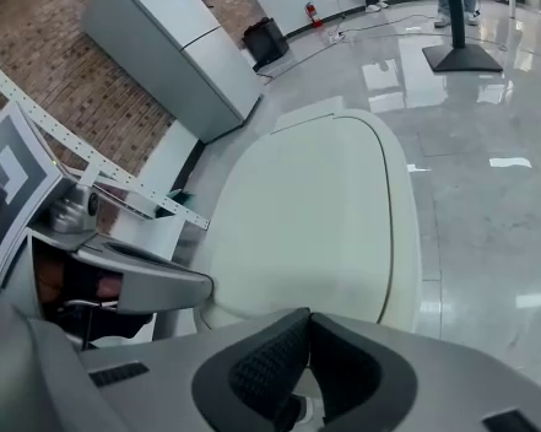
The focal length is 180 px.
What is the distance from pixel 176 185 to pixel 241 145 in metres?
0.60

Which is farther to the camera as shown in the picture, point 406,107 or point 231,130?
point 231,130

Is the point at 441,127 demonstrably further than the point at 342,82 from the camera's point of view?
No

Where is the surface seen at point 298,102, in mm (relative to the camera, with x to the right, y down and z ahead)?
(151, -714, 1077)

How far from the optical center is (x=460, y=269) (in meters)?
0.28

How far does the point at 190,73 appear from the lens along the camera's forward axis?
1.03 meters

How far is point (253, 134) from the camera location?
1.19 m

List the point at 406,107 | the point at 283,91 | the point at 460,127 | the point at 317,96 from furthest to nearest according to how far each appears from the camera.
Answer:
1. the point at 283,91
2. the point at 317,96
3. the point at 406,107
4. the point at 460,127

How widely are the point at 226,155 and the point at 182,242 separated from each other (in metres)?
0.63

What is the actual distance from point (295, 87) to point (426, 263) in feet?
4.60

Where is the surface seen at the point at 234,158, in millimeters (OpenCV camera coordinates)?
(-226, -352, 1165)

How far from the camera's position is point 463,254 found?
289mm

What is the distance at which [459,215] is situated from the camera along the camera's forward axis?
1.072ft

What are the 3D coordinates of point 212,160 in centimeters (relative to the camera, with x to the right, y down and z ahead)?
(-42.7, -40.4, 136.6)

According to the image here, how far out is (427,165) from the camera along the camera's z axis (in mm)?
437

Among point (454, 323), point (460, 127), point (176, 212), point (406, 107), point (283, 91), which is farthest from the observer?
point (283, 91)

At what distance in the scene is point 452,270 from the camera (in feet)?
0.96

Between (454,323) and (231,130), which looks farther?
(231,130)

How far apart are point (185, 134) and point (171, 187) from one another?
0.47 m

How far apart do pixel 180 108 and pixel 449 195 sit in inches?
66.85

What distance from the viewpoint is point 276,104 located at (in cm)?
123.3

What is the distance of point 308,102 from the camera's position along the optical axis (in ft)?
3.32

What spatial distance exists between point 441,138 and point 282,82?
140.4 cm
